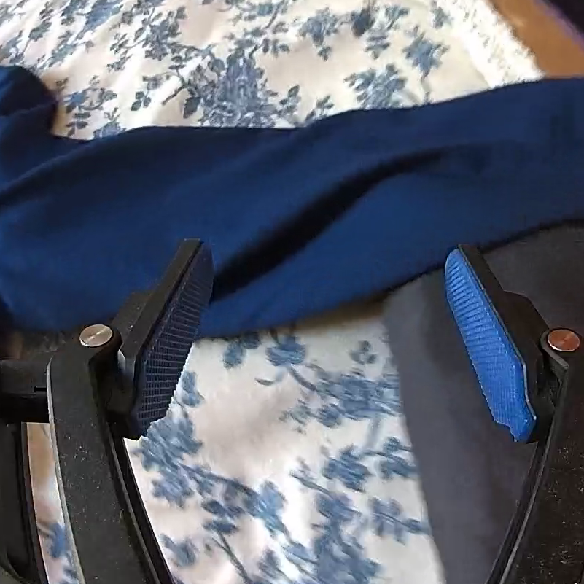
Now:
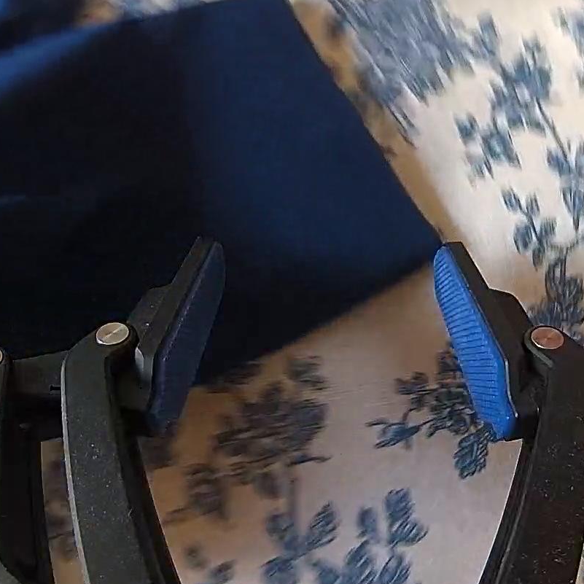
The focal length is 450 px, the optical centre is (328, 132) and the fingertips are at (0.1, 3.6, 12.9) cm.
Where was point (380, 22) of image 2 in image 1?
[219, 100]
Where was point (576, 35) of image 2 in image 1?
[359, 87]
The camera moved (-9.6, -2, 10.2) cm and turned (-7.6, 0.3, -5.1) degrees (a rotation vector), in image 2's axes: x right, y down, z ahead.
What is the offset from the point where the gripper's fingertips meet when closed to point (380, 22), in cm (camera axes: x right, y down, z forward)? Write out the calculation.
Same point in image 1: (219, 100)
Lens distortion: small
Corrected for the turn = (219, 100) rotated by (7.6, -0.3, 5.1) degrees = (220, 29)
Disparity in x = 220 − 380 = -160 px
Pixels from centre = 220 − 328 = -108 px
Depth = (focal length × move right − pixels from centre × move ahead) / disparity = (450 × (-9.6) − (-108) × 10.2) / (-160) = (-4320 − (-1101.6)) / (-160) = -3218.4 / (-160) = 20.1 cm
Right of the camera = (x − centre x) × depth / focal length = (380 − 328) × 20.1 / 450 = 2.3 cm
Down from the camera = (y − centre y) × depth / focal length = (22 − 132) × 20.1 / 450 = -4.9 cm
From the fingertips = (right, down, depth) − fingertips = (2.3, -4.9, 20.1) − (0.1, 3.6, 12.9) = (2.2, -8.5, 7.2) cm
Would closing now pinch that exact spot? no
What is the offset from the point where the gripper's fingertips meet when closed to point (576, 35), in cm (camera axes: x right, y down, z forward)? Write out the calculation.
Same point in image 1: (359, 87)
Lens distortion: too large to triangulate
Depth ≈ 18.9 cm
Right of the camera ≈ 12.0 cm
Down from the camera ≈ -4.7 cm
From the fingertips = (right, down, depth) − fingertips = (12.0, -4.7, 18.9) − (0.1, 3.6, 12.9) = (11.9, -8.3, 6.0) cm
Would closing now pinch that exact spot? no
